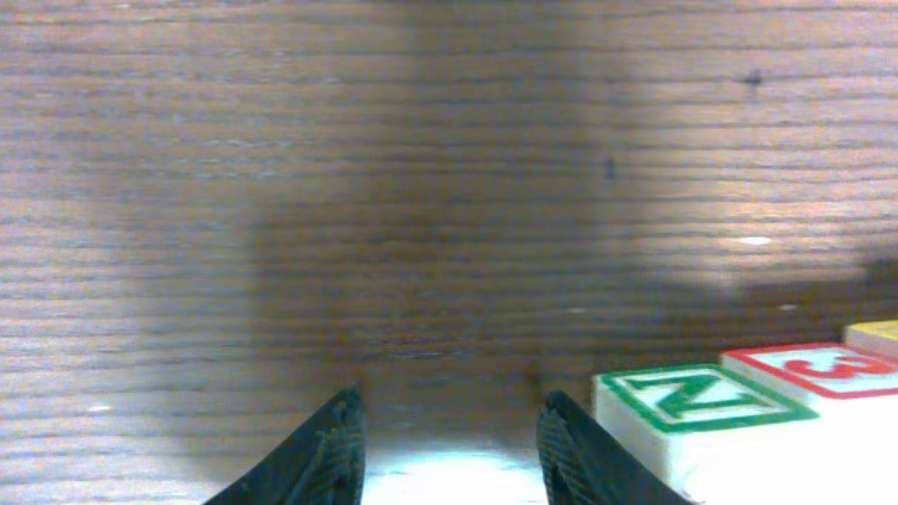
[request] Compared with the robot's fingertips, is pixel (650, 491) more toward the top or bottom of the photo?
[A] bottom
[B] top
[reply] A
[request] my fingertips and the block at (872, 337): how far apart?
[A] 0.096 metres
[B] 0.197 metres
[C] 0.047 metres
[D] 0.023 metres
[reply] A
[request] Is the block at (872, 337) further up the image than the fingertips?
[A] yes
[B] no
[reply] A
